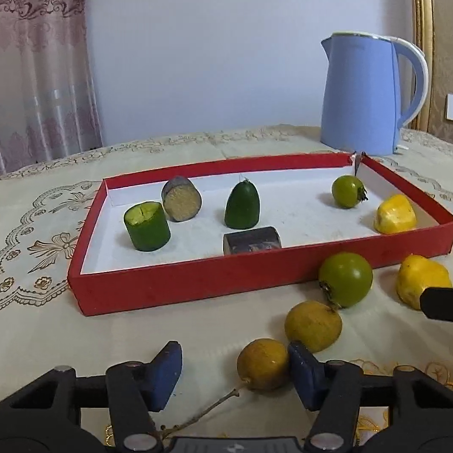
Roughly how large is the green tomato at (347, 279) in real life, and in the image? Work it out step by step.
True size ≈ 3.3 cm
Edge pixels: (333, 254), (359, 301)
Size in pixels = √((359 − 333)² + (301 − 254)²) = 54 px
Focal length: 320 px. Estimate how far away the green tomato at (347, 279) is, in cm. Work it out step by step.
Depth = focal length × true size / size in pixels = 320 × 3.3 / 54 = 19.6 cm
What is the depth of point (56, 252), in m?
0.265
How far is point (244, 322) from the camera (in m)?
0.190
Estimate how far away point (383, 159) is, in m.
0.483
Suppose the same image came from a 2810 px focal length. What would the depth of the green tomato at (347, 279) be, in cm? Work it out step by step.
Depth = focal length × true size / size in pixels = 2810 × 3.3 / 54 = 171.7 cm
